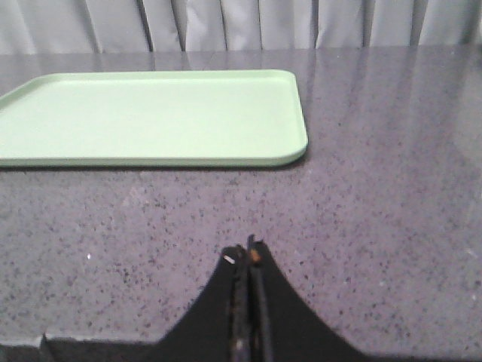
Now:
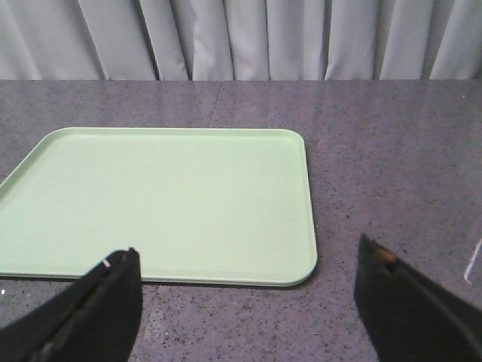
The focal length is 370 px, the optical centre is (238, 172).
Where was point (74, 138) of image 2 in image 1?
[63, 84]
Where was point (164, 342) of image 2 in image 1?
[144, 207]
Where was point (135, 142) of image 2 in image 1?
[124, 84]
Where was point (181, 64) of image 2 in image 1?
[174, 34]
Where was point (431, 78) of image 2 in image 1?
[420, 43]
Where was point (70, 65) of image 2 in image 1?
[65, 37]
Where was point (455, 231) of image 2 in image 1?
[451, 130]
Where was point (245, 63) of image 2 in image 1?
[237, 31]
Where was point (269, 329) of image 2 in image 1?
[256, 196]
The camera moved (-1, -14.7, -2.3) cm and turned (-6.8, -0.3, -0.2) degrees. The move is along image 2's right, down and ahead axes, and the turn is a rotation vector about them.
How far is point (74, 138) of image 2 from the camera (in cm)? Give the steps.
Same point in image 1: (63, 84)
Lens distortion: small
Corrected for the turn = (63, 84) rotated by (6.8, 0.3, 0.2) degrees = (59, 36)
Parallax in y = 36 - 138 = -102 px
Pixels from centre = 36 - 172 = -136 px
Depth = (focal length · move down - pixels from centre · move ahead) / parallax = (370 · (-14.7) - (-136) · (-2.3)) / (-102) = (-5439 - 312.8) / (-102) = -5751.8 / (-102) = 56.4 cm
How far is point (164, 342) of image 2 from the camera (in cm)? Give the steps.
Same point in image 1: (144, 207)
Lens distortion: small
Corrected for the turn = (144, 207) rotated by (6.8, 0.3, 0.2) degrees = (146, 163)
Parallax in y = 163 - 342 = -179 px
Pixels from centre = 163 - 172 = -9 px
Depth = (focal length · move down - pixels from centre · move ahead) / parallax = (370 · (-14.7) - (-9) · (-2.3)) / (-179) = (-5439 - 20.7) / (-179) = -5459.7 / (-179) = 30.5 cm
